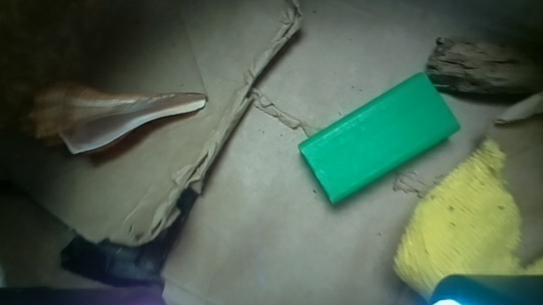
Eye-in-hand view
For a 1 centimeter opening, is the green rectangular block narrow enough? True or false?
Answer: False
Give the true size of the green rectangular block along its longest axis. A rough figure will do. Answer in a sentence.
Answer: Measured along its longest side, the green rectangular block is about 6 centimeters.
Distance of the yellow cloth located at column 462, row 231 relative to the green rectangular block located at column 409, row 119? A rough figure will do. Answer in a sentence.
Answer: The green rectangular block located at column 409, row 119 and the yellow cloth located at column 462, row 231 sit about 5 centimeters from each other.
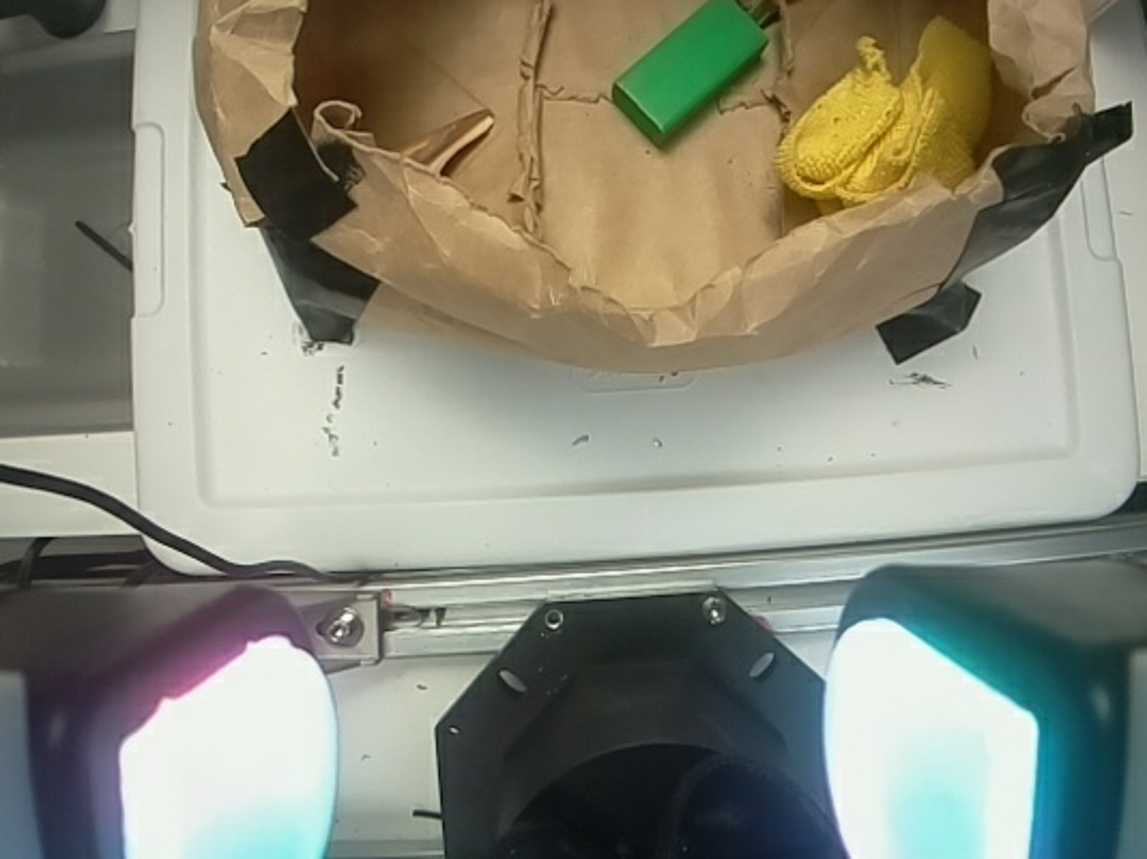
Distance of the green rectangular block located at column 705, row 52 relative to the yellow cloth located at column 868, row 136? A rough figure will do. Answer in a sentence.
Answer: The yellow cloth located at column 868, row 136 and the green rectangular block located at column 705, row 52 sit about 7 centimeters from each other.
